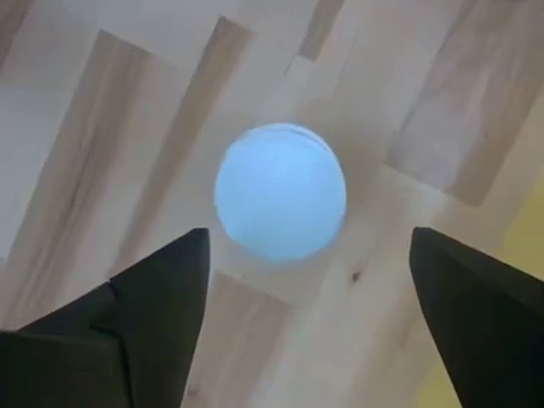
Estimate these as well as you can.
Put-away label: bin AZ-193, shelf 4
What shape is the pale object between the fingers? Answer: Round
Along the approach vector, what's the offset from the TCP to the spot at pixel (278, 189), in metres? Format: JSON Answer: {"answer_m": 0.012}
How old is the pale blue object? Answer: Can't tell from the photo
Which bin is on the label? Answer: The label says bin AZ-193.
how much do we translate the arm in the plane perpendicular to the gripper's axis to target the spot at pixel (278, 189)
Measure in metres. Format: JSON Positive means right and down. Answer: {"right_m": -0.008, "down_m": -0.010}
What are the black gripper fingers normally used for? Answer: Grasping and holding things
